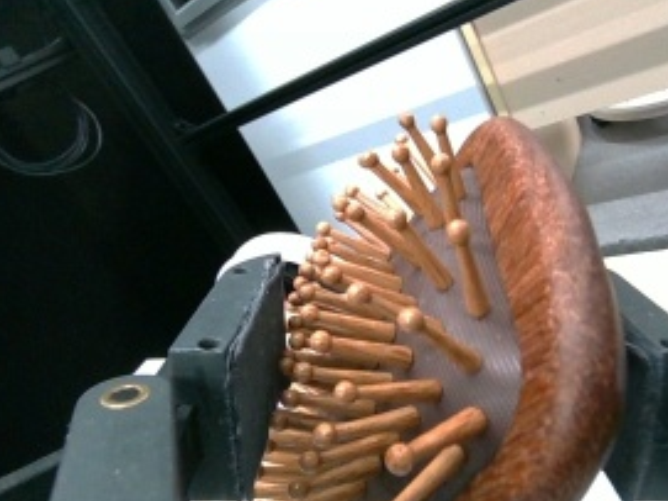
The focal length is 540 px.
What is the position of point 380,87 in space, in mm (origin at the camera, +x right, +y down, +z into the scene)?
(122, -416, 1375)

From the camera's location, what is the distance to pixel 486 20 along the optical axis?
118.5 cm

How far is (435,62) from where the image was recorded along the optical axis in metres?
1.28

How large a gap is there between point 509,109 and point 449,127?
5.91 inches

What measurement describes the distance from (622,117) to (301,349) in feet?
6.03

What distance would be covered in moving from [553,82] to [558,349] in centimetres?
130.6

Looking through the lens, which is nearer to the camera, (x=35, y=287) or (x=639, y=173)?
(x=35, y=287)

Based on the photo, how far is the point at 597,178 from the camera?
5.097ft

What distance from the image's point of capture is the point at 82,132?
1.39 m

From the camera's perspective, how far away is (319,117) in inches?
59.34

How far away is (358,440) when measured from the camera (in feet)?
0.29

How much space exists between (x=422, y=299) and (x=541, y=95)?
1288 mm

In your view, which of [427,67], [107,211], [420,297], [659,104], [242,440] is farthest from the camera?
[659,104]

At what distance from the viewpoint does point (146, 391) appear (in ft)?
0.24

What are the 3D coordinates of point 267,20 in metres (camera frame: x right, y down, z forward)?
(-0.167, -0.585, 1.394)

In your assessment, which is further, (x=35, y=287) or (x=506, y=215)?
(x=35, y=287)

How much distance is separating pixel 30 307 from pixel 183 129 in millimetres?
561

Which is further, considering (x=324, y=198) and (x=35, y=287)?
(x=324, y=198)

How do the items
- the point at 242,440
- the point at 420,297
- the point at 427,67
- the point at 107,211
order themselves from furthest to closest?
the point at 107,211, the point at 427,67, the point at 420,297, the point at 242,440

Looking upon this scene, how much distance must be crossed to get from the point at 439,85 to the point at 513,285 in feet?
4.31

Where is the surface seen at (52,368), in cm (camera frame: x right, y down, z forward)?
(-66.2, 28.1, 130.3)

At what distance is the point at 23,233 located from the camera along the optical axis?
50.70 inches

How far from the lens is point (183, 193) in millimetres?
1496
